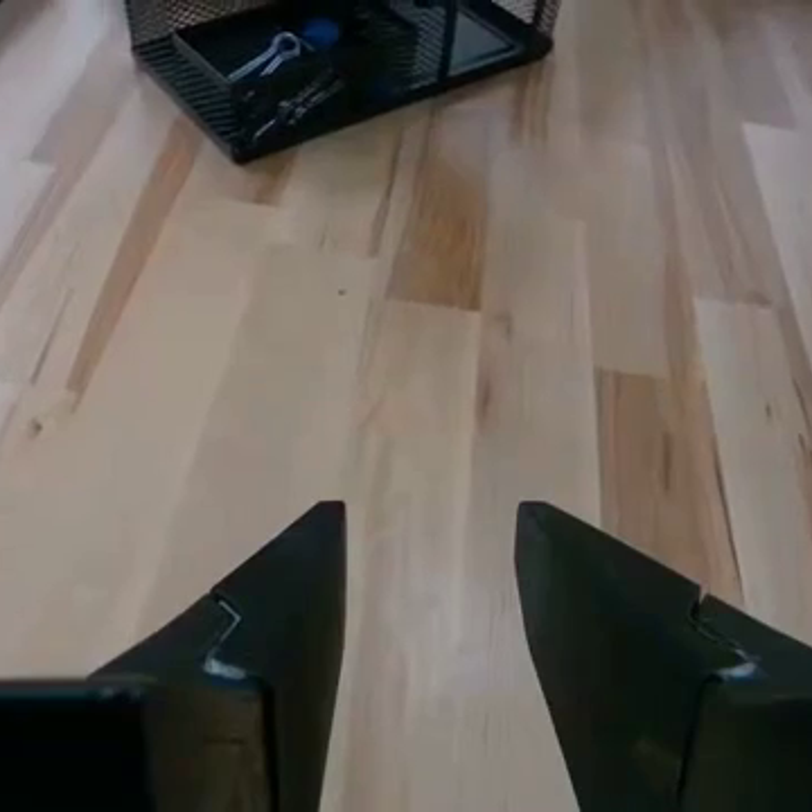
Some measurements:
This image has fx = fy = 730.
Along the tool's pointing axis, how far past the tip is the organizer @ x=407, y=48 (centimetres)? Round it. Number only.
31

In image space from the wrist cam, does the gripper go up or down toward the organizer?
up

